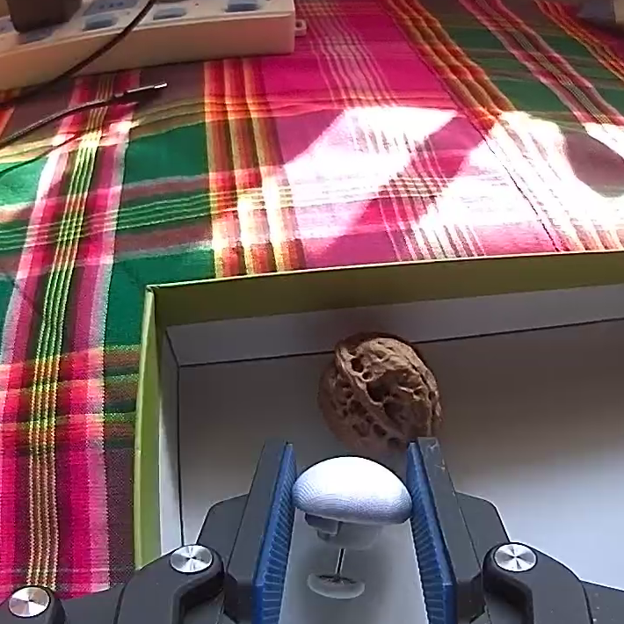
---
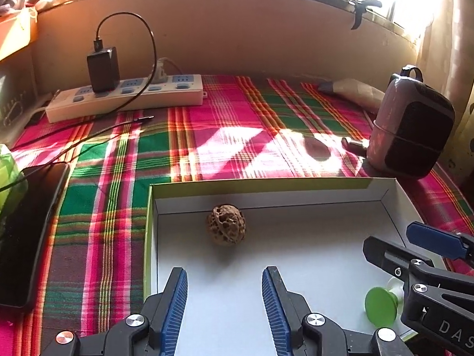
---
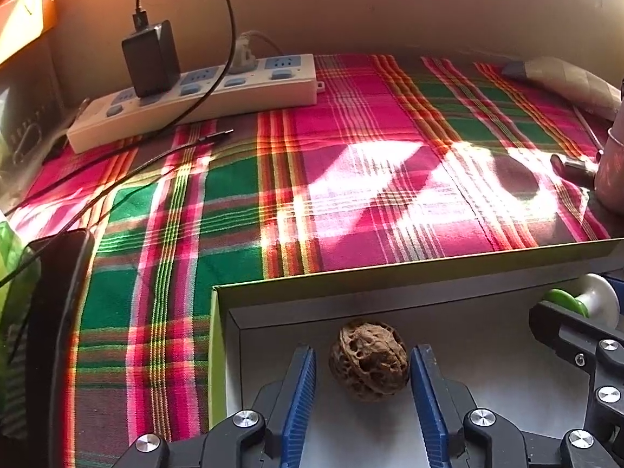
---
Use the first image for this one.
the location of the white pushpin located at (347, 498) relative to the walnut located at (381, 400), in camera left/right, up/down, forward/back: 1 centimeter to the left, 2 centimeters down and 2 centimeters back
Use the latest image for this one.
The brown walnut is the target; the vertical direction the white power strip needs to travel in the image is down.
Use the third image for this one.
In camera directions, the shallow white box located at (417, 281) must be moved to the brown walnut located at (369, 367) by 2 centimeters to the left, 3 centimeters down and 2 centimeters back.
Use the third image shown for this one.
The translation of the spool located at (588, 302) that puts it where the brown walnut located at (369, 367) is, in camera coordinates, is 10 centimeters to the left, 2 centimeters down and 1 centimeter back.
